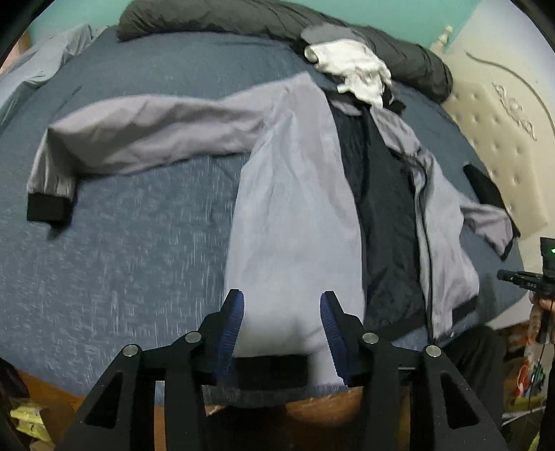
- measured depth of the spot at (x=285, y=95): 38.2 centimetres.
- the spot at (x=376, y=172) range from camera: 40.6 centimetres.
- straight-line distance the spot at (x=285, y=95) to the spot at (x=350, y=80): 38.3 centimetres.
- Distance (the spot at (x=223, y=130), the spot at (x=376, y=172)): 30.2 centimetres.
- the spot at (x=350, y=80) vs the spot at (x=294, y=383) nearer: The spot at (x=294, y=383).
